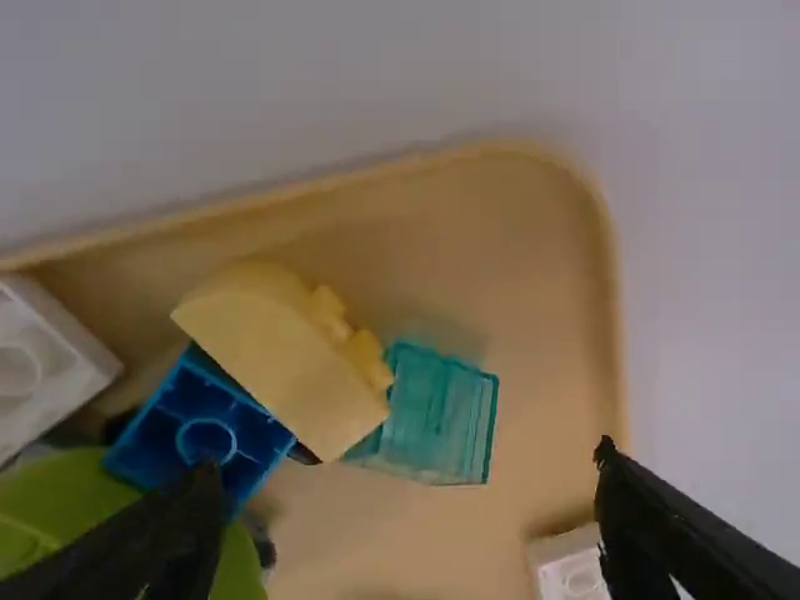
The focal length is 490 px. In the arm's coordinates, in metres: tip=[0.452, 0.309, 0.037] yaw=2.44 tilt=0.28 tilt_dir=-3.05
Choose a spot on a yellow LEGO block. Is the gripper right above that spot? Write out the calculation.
Yellow LEGO block: pixel (279, 334)
Going straight down, the gripper lands at: (387, 406)
Error right in the picture: about -0.024 m
Error up in the picture: about 0.025 m
Picture right, in the arm's axes = (cos(yaw), sin(yaw)) = (cos(2.44), sin(2.44)) = (-0.764, 0.645)
Picture up, in the arm's axes = (-sin(yaw), cos(yaw)) = (-0.645, -0.764)
Move = error right * picture right + error up * picture up = -0.024 * (-0.764, 0.645) + 0.025 * (-0.645, -0.764) = (0.002, -0.035) m
New position = tip + move = (0.452, 0.309) + (0.002, -0.035) = (0.454, 0.274) m
Length of the move = sqrt(0.002^2 + (-0.035)^2) = 0.035 m
Lined up (within 0.02 m)? 0.035 >= 0.02, so no
